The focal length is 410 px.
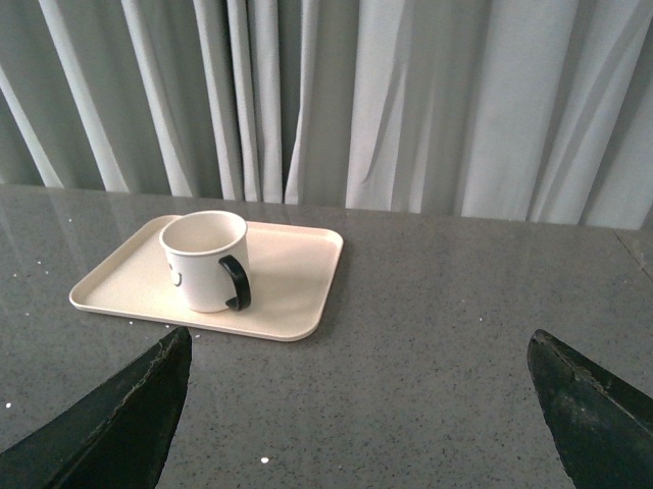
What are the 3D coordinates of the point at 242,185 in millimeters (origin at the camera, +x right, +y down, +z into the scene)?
(-150, -113, 719)

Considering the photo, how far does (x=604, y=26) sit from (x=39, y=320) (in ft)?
2.408

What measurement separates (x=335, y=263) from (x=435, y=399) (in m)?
0.231

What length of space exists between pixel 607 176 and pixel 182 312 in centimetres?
61.3

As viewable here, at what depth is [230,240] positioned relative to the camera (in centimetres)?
49.6

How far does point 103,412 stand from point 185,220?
1.428 ft

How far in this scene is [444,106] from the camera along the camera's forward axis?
1.893 ft

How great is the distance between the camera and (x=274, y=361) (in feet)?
1.330

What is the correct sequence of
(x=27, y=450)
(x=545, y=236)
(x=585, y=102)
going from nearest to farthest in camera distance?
(x=27, y=450) < (x=585, y=102) < (x=545, y=236)

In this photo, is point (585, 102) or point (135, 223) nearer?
point (585, 102)

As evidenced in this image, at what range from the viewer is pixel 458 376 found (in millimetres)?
387

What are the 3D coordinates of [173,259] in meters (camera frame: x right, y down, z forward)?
(-0.160, 0.010, 0.425)

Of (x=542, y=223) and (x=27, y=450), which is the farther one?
(x=542, y=223)

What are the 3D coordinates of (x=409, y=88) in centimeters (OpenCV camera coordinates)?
(11.2, -21.9, 54.8)

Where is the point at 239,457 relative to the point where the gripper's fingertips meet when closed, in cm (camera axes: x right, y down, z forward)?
(-7.7, 14.3, 22.0)

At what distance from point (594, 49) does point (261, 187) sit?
50.9cm

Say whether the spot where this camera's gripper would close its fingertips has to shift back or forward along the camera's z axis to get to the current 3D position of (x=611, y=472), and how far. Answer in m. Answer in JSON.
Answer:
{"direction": "back", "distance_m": 0.026}

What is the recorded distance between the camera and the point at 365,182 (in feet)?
2.126

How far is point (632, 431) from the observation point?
0.070 meters

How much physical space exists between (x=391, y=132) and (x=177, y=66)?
0.351 meters

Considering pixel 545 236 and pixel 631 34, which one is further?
pixel 545 236

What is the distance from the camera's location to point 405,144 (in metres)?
0.600

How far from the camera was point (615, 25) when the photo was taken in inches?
18.15

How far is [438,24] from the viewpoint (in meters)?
0.511

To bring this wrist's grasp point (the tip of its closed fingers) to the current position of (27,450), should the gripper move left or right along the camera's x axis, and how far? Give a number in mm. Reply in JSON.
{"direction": "left", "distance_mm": 53}

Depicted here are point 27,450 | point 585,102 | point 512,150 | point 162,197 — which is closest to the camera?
point 27,450

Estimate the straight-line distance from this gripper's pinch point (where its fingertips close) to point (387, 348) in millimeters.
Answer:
333
